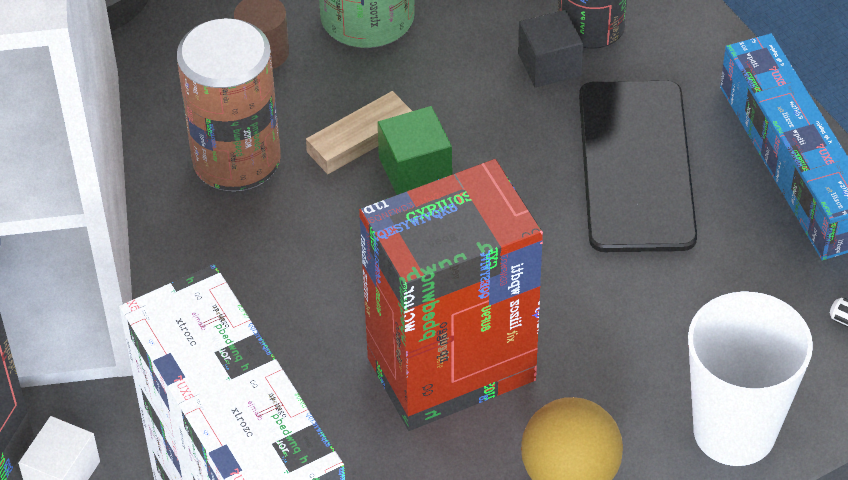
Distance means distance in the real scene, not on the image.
<question>How far are the spot at (763,41) and the spot at (227,275) from each other?</question>
<answer>44 centimetres.</answer>
<question>Along the viewing direction, how far away is the block at (414,149)?</question>
<answer>162 centimetres.</answer>
<question>Tell me the distance between the box at (790,139) and the block at (414,149).</question>
<answer>27 centimetres.</answer>
